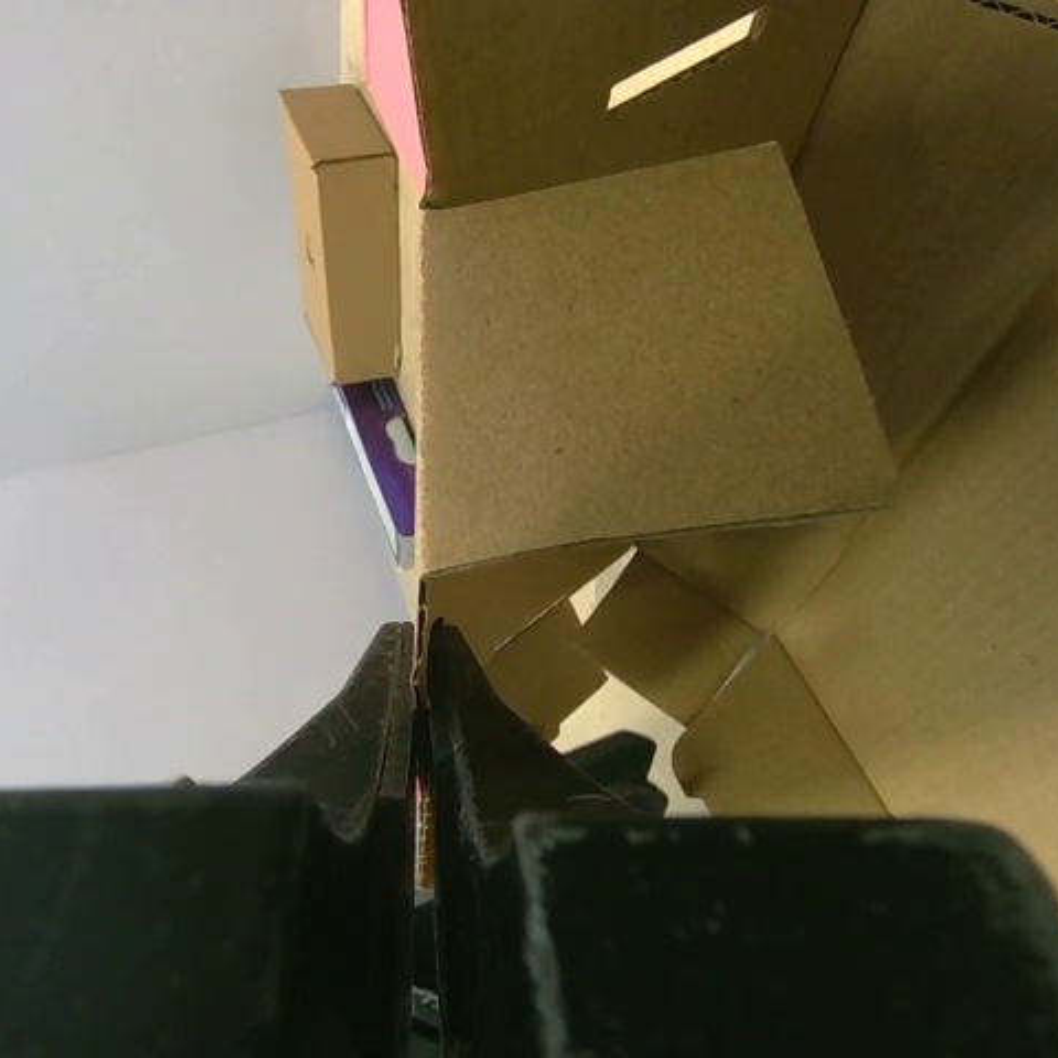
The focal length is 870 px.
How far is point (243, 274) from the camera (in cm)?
77.2
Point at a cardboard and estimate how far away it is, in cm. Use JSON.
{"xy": [340, 155], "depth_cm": 51.9}
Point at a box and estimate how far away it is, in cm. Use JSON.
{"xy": [913, 660], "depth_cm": 20.7}
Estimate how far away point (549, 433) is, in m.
0.116
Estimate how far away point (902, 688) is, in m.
0.213
